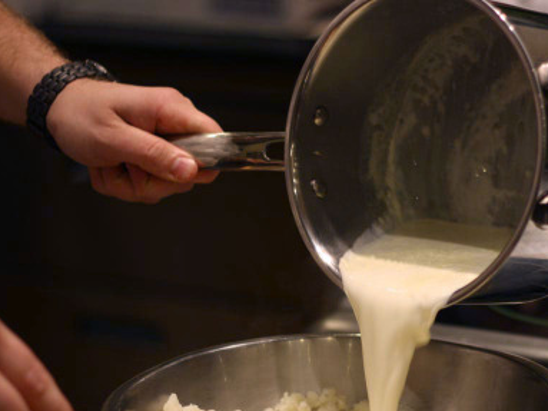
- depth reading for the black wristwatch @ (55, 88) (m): 1.24
